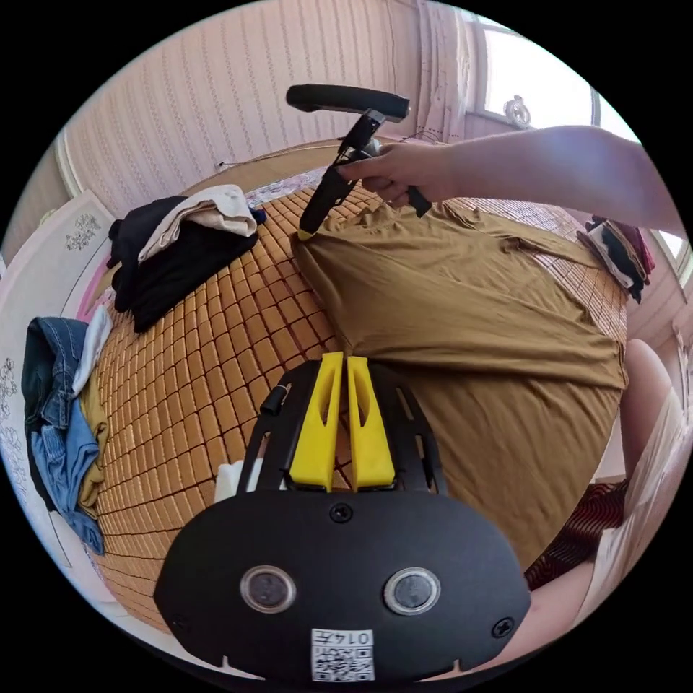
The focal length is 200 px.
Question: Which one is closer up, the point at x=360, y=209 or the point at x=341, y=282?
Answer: point at x=341, y=282

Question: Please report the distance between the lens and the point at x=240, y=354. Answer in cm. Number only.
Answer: 21.8

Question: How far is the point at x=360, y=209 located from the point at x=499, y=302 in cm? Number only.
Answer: 31.7

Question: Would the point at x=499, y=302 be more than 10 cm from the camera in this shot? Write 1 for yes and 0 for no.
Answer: 1

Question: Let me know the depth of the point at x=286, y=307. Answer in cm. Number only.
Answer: 24.3

